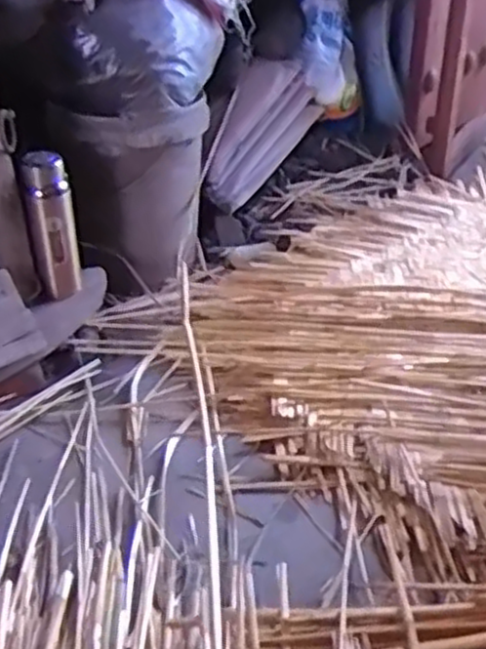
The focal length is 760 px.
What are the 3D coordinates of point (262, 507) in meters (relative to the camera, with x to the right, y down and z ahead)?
(0.027, 0.263, 1.084)

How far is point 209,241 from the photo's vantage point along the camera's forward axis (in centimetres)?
177.2

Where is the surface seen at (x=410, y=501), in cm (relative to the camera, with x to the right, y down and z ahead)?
(23.3, 24.6, 105.0)

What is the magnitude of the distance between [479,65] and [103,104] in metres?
1.405

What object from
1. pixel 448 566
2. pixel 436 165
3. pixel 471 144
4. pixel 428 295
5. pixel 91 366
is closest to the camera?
pixel 448 566

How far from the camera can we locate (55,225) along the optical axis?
1267 millimetres

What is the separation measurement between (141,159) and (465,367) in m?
0.729

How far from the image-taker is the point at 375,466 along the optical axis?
1.111m

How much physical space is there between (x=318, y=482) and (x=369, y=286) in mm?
594

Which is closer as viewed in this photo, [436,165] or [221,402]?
[221,402]

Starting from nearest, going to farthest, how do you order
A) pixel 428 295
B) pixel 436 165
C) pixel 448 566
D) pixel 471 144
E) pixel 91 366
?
pixel 448 566 → pixel 91 366 → pixel 428 295 → pixel 436 165 → pixel 471 144

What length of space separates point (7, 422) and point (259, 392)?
0.411m

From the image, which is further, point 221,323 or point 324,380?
point 221,323

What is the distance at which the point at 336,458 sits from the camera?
113.6cm

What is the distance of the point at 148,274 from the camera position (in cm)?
156.0

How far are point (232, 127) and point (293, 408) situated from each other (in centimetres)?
81.8

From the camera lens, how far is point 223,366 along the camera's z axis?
4.367ft

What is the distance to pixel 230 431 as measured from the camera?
1.212 metres

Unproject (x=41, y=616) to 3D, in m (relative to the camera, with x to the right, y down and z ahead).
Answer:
(-0.243, 0.352, 0.900)

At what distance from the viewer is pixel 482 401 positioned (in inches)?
49.20

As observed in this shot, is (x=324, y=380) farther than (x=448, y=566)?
Yes

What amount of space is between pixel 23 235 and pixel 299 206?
0.843m

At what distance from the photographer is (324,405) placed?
1228 millimetres
